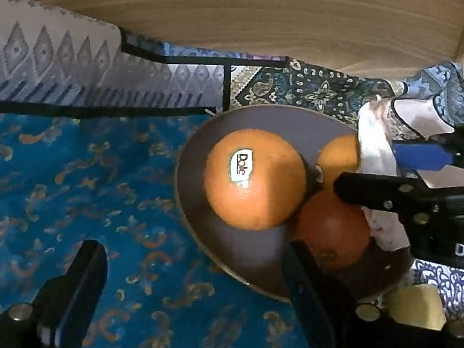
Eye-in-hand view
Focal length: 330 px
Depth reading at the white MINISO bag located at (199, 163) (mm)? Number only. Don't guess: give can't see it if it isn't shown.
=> can't see it
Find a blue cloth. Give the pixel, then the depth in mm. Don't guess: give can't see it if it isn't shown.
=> (87, 218), 213 mm
